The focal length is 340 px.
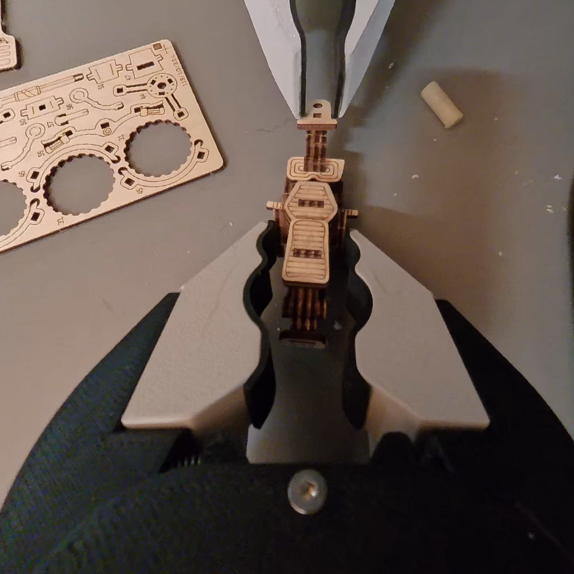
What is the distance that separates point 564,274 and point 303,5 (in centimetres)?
21.1

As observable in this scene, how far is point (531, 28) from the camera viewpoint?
0.18 m

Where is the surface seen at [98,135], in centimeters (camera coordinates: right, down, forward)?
(-9.6, -8.0, 17.7)

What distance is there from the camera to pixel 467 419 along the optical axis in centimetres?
6.4

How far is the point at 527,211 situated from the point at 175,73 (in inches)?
7.92

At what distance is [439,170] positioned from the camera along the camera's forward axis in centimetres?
16.5

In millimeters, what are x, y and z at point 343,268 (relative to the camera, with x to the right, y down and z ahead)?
(28, -10, 157)

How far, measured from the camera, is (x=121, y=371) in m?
0.08

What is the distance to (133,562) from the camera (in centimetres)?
4.8

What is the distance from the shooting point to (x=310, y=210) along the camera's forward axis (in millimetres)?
119

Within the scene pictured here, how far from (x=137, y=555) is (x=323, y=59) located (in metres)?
0.22

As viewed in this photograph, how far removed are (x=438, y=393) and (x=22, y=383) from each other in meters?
0.17

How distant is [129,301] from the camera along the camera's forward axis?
0.527ft

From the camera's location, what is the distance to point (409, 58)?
180 millimetres

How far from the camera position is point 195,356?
0.262 ft

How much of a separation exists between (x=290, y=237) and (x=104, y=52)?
6.88 inches

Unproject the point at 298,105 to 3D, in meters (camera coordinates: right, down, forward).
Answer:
(0.006, -0.072, 0.125)

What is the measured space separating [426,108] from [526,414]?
0.17 meters
